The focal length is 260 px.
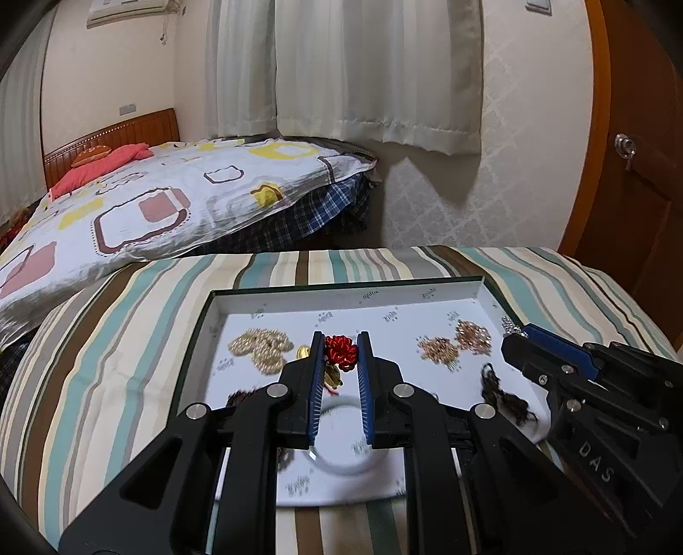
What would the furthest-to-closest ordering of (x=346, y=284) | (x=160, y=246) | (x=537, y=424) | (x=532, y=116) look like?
(x=532, y=116)
(x=160, y=246)
(x=346, y=284)
(x=537, y=424)

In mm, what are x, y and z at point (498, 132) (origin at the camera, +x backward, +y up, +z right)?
(-600, 426, 472)

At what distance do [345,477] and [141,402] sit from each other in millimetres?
196

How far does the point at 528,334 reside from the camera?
123 millimetres

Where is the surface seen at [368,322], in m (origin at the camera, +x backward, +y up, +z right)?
(-0.281, -0.051, 0.029)

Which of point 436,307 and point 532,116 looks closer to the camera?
point 436,307

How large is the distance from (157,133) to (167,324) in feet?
8.168

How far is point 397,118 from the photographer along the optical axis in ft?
2.447

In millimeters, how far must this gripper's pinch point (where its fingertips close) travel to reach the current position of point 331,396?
101

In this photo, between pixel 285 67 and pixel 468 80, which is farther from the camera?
pixel 285 67

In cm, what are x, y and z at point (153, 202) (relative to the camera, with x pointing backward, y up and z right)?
(-51.9, 18.2, -47.3)

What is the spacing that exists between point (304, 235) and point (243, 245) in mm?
199

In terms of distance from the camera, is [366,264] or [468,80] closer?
[366,264]

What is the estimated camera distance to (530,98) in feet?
1.559

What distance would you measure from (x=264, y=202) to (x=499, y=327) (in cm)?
59.0

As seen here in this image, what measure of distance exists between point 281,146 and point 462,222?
2.407 ft

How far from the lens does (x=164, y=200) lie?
0.535 meters

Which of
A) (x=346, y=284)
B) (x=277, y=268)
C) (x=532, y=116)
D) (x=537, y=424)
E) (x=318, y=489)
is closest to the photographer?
(x=318, y=489)

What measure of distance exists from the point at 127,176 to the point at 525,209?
1.573 metres

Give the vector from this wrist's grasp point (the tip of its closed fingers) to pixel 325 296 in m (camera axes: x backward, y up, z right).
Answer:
(-0.155, 0.011, -0.017)

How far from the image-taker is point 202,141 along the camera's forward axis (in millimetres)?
1502

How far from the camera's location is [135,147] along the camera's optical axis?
52.87 inches

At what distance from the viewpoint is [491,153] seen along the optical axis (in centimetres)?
64.9

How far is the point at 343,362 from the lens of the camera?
0.362 ft

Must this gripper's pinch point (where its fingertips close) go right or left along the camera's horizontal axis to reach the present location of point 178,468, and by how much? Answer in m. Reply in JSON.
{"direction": "left", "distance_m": 0.040}

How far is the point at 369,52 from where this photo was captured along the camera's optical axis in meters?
0.618

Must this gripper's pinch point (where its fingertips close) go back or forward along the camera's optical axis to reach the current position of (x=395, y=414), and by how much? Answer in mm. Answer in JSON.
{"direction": "back", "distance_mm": 59}
